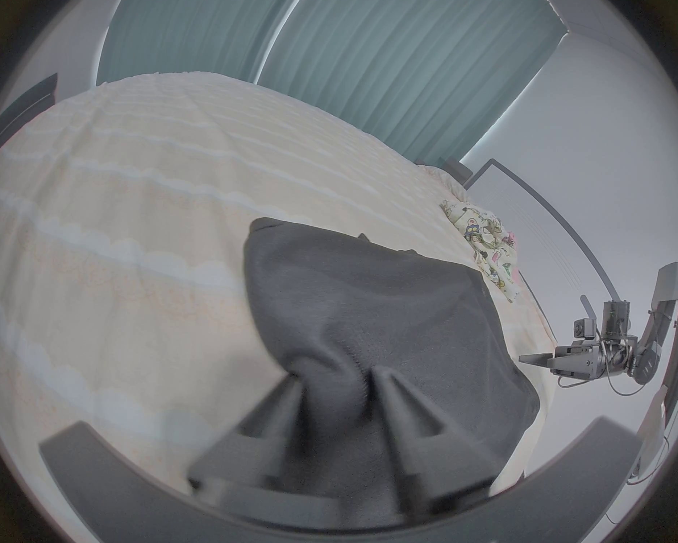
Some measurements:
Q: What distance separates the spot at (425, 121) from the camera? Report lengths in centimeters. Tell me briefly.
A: It's about 118 centimeters away.
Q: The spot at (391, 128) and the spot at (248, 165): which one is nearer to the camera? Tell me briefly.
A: The spot at (248, 165), it seems.
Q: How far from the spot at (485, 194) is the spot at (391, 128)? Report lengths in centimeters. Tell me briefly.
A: About 89 centimeters.
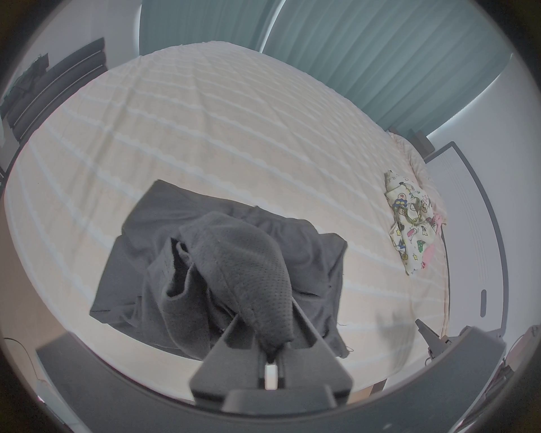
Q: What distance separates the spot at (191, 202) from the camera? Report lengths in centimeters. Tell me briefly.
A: It's about 17 centimeters away.
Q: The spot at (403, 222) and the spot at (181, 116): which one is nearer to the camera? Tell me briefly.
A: The spot at (181, 116), it seems.
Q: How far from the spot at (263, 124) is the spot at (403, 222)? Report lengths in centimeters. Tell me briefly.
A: About 49 centimeters.
